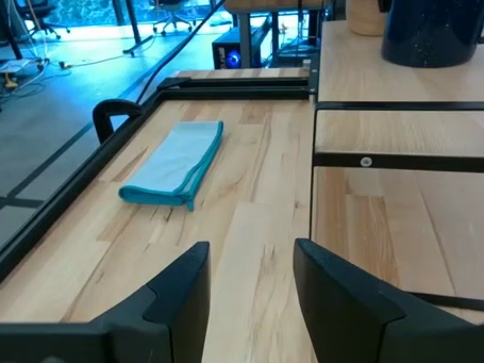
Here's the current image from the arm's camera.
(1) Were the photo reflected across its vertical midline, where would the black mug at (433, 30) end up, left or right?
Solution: left
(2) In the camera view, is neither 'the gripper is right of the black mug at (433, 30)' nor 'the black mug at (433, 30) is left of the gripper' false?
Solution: no
